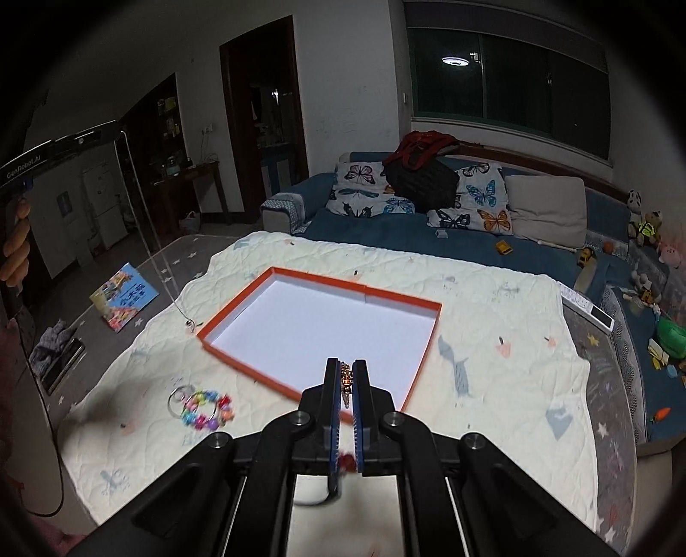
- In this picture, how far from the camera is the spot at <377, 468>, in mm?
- Its depth is about 64 millimetres.
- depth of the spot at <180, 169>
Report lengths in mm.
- The spot at <180, 169> sits about 2339 millimetres away.
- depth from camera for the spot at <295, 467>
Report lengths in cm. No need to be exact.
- 6 centimetres from the camera.
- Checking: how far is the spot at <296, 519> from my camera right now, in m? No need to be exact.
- It's roughly 0.17 metres from the lens.
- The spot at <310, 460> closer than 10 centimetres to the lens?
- yes
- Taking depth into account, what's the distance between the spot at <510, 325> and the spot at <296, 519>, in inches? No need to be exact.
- They're about 14 inches apart.
